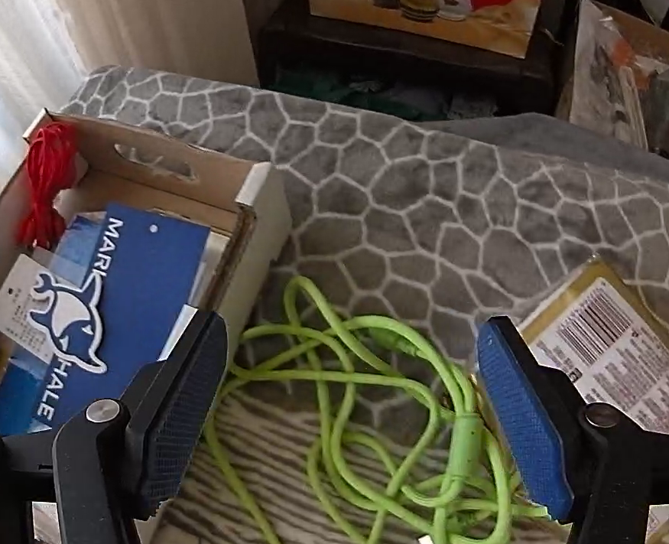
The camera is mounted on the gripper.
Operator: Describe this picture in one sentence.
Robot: A gripper with blue-padded fingers is over a grey patterned blanket holding a tangled green cord, a cardboard box with a blue card and red cord in it, and a packet with a barcode.
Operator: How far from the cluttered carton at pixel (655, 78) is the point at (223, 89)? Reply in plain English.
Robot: I'd say 567 mm.
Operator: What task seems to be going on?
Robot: Possibly picking up a green cord.
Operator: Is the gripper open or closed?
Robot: The gripper is open.
